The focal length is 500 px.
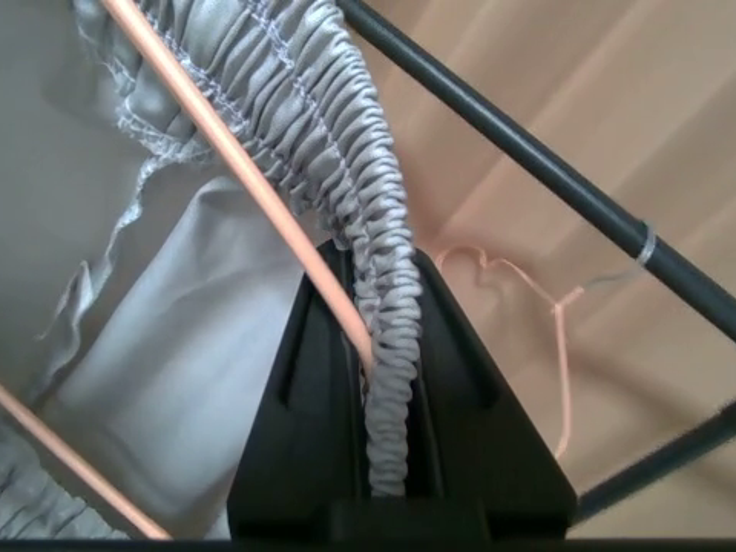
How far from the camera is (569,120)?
1.589ft

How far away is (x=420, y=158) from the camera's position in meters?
0.556

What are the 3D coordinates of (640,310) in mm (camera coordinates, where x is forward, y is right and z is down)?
(537, 284, 36)

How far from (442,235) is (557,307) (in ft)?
0.494

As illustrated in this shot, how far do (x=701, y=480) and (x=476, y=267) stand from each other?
0.349 m

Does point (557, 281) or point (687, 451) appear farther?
point (557, 281)

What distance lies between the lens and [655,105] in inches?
17.80

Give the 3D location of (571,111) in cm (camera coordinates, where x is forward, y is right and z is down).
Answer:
(48.0, 19.1, -15.6)

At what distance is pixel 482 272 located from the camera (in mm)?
579

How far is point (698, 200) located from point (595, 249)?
0.332 feet

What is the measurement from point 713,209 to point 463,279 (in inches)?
9.66

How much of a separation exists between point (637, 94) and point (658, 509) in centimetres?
47.9

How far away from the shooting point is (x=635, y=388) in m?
0.564

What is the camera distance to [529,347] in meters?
0.610

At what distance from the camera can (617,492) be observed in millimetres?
421

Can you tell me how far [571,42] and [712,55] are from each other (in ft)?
0.359

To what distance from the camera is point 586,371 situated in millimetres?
586

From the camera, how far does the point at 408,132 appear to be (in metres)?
0.551

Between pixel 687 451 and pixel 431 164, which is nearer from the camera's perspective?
pixel 687 451

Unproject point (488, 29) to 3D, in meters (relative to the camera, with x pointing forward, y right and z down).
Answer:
(0.480, 0.114, -0.235)
